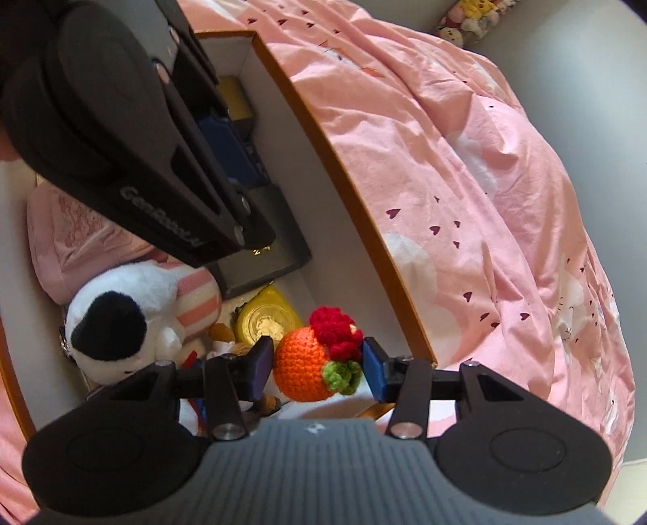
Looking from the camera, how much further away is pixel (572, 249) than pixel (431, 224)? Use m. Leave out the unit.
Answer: 0.143
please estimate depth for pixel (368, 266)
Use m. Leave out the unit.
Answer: 0.190
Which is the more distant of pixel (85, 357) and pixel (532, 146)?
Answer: pixel (532, 146)
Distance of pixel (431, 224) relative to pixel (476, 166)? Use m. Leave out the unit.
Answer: 0.242
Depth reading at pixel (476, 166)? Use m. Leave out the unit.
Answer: 0.430
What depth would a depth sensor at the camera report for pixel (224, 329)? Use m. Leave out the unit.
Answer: 0.203
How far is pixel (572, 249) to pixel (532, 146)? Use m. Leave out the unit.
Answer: 0.214
